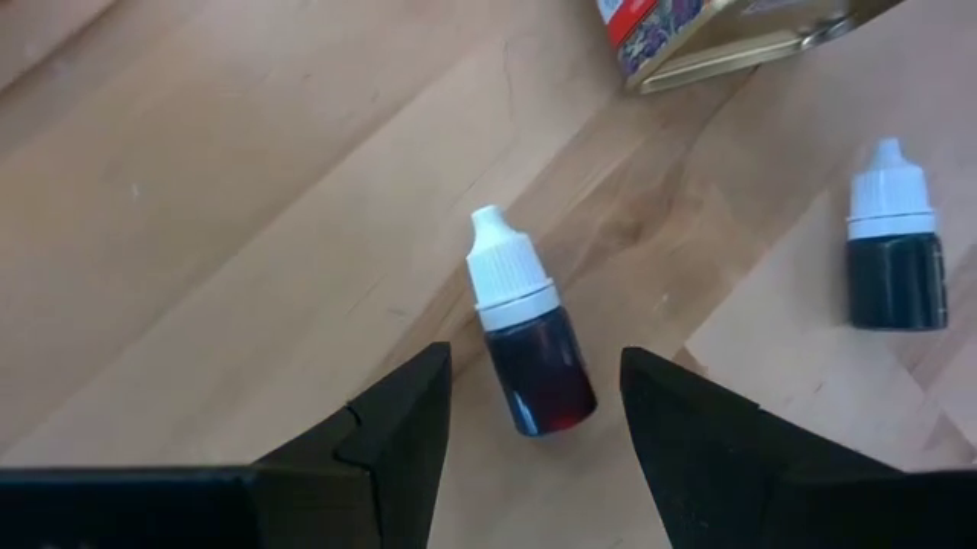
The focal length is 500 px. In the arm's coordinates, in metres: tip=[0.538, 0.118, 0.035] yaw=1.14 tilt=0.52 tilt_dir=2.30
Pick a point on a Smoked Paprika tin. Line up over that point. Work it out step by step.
Smoked Paprika tin: pixel (683, 40)
Going straight down, the gripper lands at: (538, 365)
Offset right in the image ≈ 0.021 m
Offset up in the image ≈ 0.064 m
Image right, in the arm's axes = (cos(yaw), sin(yaw)) = (cos(1.14), sin(1.14)) = (0.418, 0.909)
Image up, in the arm's axes = (-sin(yaw), cos(yaw)) = (-0.909, 0.418)
Move = offset right * image right + offset up * image up = 0.021 * (0.418, 0.909) + 0.064 * (-0.909, 0.418) = (-0.049, 0.046) m
New position = tip + move = (0.538, 0.118) + (-0.049, 0.046) = (0.489, 0.164) m
Length of the move = sqrt((-0.049)^2 + 0.046^2) = 0.067 m
Already lined up (within 0.02 m)? 0.067 >= 0.02, so no
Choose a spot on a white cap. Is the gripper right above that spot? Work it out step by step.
White cap: pixel (516, 298)
Going straight down, the gripper lands at: (538, 365)
Offset right in the image ≈ -0.008 m
Offset up in the image ≈ 0.014 m
Image right, in the arm's axes = (cos(yaw), sin(yaw)) = (cos(1.14), sin(1.14)) = (0.418, 0.909)
Image up, in the arm's axes = (-sin(yaw), cos(yaw)) = (-0.909, 0.418)
Move = offset right * image right + offset up * image up = -0.008 * (0.418, 0.909) + 0.014 * (-0.909, 0.418) = (-0.016, -0.001) m
New position = tip + move = (0.538, 0.118) + (-0.016, -0.001) = (0.522, 0.117) m
Length of the move = sqrt((-0.016)^2 + (-0.001)^2) = 0.016 m
Lined up (within 0.02 m)? 0.016 < 0.02, so yes
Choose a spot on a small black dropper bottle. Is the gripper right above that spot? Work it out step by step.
Small black dropper bottle: pixel (530, 340)
Going straight down, the gripper lands at: (538, 365)
Offset right in the image ≈ -0.005 m
Offset up in the image ≈ 0.006 m
Image right, in the arm's axes = (cos(yaw), sin(yaw)) = (cos(1.14), sin(1.14)) = (0.418, 0.909)
Image up, in the arm's axes = (-sin(yaw), cos(yaw)) = (-0.909, 0.418)
Move = offset right * image right + offset up * image up = -0.005 * (0.418, 0.909) + 0.006 * (-0.909, 0.418) = (-0.008, -0.002) m
New position = tip + move = (0.538, 0.118) + (-0.008, -0.002) = (0.530, 0.116) m
Length of the move = sqrt((-0.008)^2 + (-0.002)^2) = 0.008 m
Lined up (within 0.02 m)? 0.008 < 0.02, so yes
